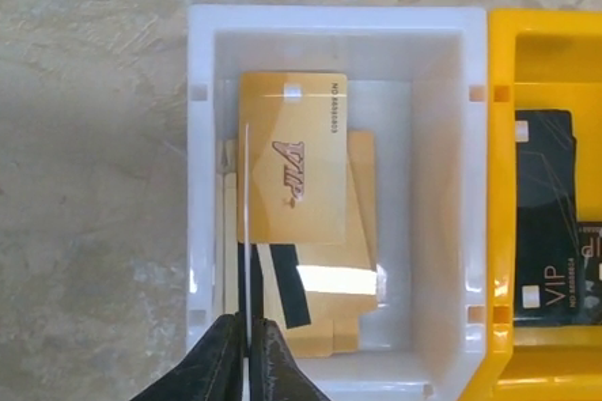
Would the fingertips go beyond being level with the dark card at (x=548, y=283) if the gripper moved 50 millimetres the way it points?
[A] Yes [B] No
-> [B] No
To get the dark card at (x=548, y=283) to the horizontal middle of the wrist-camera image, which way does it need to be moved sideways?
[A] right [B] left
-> [B] left
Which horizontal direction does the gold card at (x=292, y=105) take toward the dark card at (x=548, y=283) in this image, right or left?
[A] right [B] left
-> [A] right
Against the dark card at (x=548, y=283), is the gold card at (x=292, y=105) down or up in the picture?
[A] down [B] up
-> [B] up
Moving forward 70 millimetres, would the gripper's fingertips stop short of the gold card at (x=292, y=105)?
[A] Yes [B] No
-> [A] Yes
